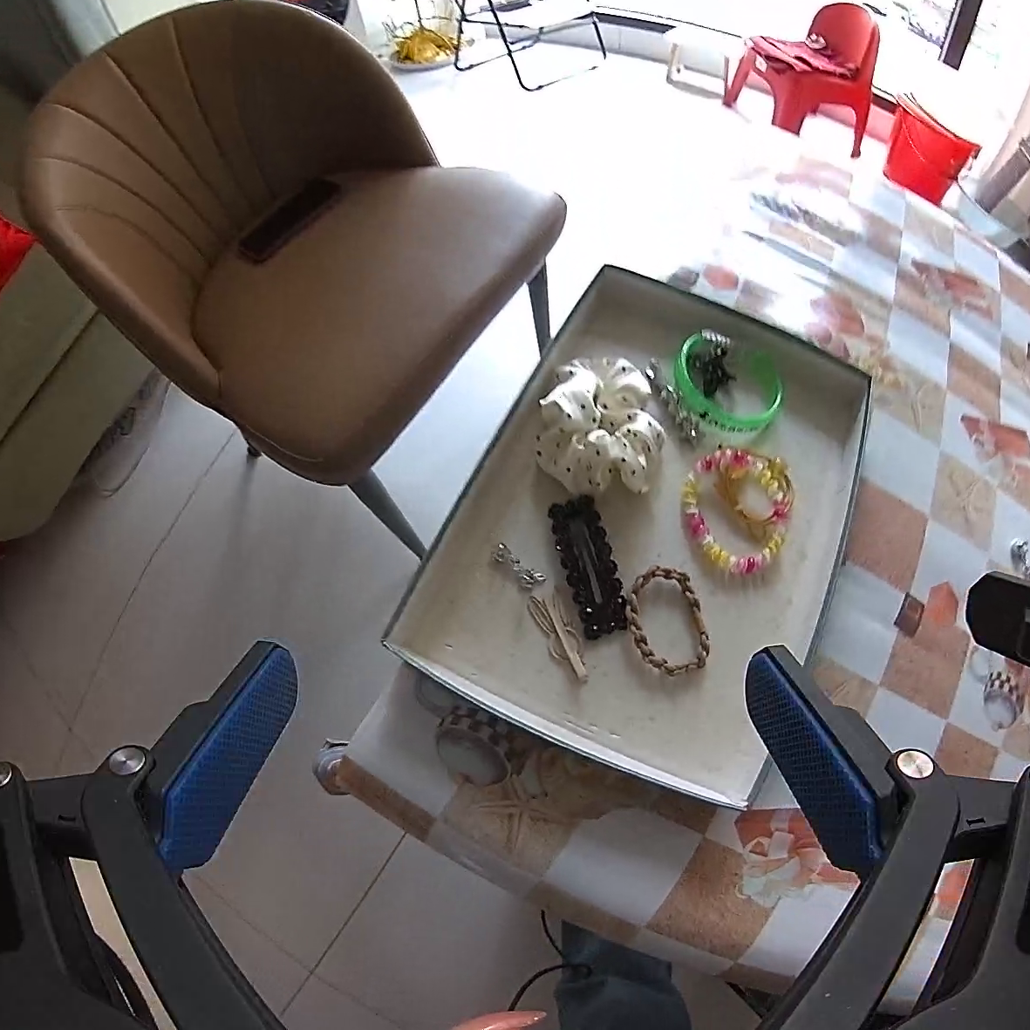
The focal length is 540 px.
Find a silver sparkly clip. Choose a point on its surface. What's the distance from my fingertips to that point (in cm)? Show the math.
Where the fingertips would meet: pixel (516, 632), depth ≈ 13.1 cm
Silver sparkly clip: pixel (528, 579), depth ≈ 30.4 cm
Forward = object depth - fingertip depth = 30.4 - 13.1 = 17.3 cm
Right of the fingertips ≈ 0.7 cm
Down from the fingertips ≈ 1.5 cm
Total distance = √(forward² + right² + down²) = √(17.3² + 0.7² + 1.5²) = 17.4 cm
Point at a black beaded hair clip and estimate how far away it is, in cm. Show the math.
Location: (582, 540)
Edges: (568, 501), (610, 631)
Size in pixels = √((610 - 568)² + (631 - 501)²) = 137 px
Actual size ≈ 7.8 cm
Depth = focal length × actual size / size in pixels = 540 × 7.8 / 137 = 30.7 cm
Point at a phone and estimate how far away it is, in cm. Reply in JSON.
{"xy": [296, 213], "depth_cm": 64.5}
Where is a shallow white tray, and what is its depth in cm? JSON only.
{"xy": [684, 733], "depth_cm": 26.7}
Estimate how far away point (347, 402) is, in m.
0.52
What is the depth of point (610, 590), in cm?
29.3
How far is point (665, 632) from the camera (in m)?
0.29
